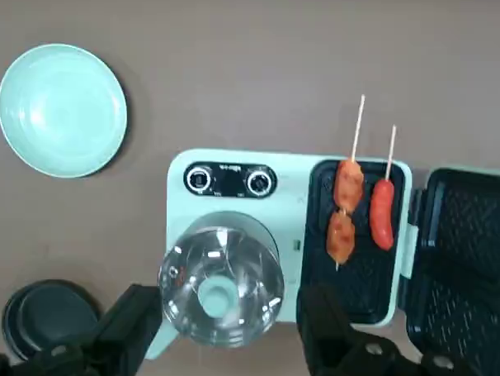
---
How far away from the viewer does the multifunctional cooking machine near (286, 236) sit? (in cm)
47.4 cm
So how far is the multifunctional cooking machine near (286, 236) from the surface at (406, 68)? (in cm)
31.6 cm
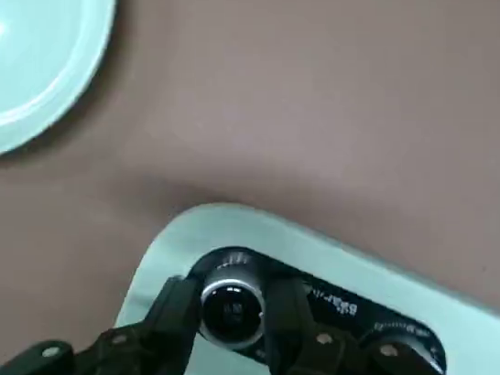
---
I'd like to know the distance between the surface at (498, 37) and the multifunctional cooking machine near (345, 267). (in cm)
17.6 cm
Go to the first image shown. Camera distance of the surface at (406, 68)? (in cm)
48.6 cm
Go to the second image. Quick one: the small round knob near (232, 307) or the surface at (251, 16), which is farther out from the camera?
The surface at (251, 16)
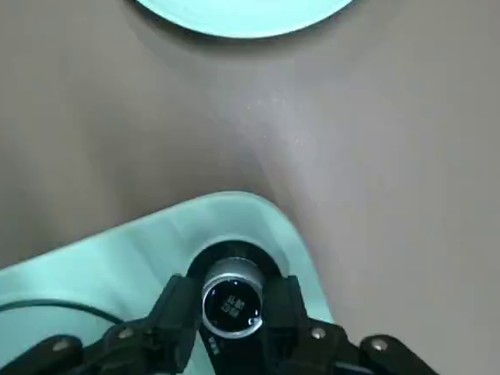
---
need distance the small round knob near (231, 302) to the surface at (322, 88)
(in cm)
14.7 cm
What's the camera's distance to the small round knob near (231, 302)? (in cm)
15.2 cm
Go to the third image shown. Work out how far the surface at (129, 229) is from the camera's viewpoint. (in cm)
17.3 cm
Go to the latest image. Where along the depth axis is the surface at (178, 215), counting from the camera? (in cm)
17.2 cm
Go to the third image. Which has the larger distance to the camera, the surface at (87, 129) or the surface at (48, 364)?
The surface at (87, 129)
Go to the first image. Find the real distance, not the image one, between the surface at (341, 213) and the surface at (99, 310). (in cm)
44.7 cm
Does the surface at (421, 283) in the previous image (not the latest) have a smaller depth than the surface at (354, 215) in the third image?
Yes
